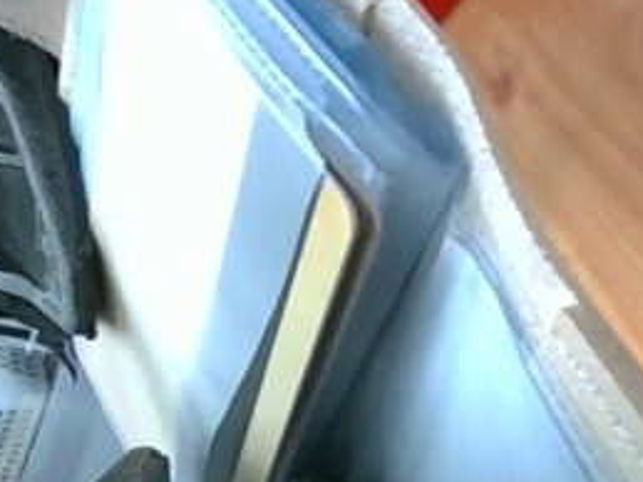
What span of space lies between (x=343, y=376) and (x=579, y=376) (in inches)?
1.39

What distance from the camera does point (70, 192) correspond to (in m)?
0.168

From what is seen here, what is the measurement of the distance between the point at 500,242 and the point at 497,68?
31.6cm

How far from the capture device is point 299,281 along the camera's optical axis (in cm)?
11.7

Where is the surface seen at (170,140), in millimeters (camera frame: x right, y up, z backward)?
(-20, 13, -139)

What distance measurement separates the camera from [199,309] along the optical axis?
0.140 m

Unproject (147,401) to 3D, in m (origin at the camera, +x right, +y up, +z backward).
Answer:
(-0.027, -0.025, -0.160)

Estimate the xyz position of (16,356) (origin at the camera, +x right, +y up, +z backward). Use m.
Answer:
(-0.268, -0.102, -0.918)

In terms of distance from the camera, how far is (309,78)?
4.50 inches

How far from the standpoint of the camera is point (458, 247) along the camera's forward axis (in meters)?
0.106

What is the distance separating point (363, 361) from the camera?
0.121m

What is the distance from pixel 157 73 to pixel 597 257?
0.223 m

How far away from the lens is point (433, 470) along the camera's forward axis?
111 millimetres

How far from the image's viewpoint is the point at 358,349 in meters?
0.120

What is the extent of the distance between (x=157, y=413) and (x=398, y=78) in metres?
0.072

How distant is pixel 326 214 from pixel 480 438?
0.028 meters

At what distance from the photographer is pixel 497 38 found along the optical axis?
0.412 meters

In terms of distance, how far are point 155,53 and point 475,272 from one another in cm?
5.7
